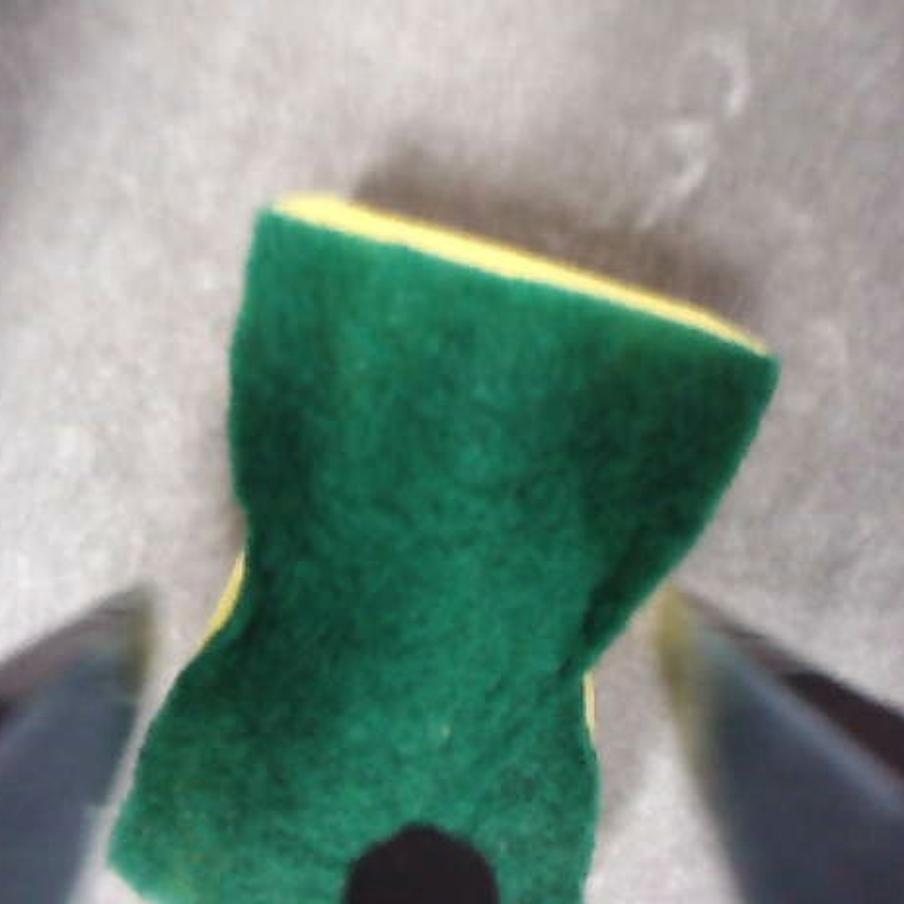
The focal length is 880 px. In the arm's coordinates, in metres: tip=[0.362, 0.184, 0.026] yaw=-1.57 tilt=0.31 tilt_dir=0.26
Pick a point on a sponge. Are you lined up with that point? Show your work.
Sponge: pixel (451, 554)
Going straight down, the gripper lands at: (406, 603)
Gap right in the picture ~ 0.007 m
Gap up in the picture ~ 0.012 m
Picture right, in the arm's axes = (cos(yaw), sin(yaw)) = (cos(-1.57), sin(-1.57)) = (0.001, -1.000)
Picture up, in the arm's axes = (-sin(yaw), cos(yaw)) = (1.000, 0.001)
Move = gap right * picture right + gap up * picture up = 0.007 * (0.001, -1.000) + 0.012 * (1.000, 0.001) = (0.012, -0.007) m
Target = tip + move = (0.362, 0.184) + (0.012, -0.007) = (0.374, 0.177) m
Distance to move = sqrt(0.012**2 + (-0.007)**2) = 0.014 m
Lined up (within 0.02 m)? 0.014 < 0.02, so yes
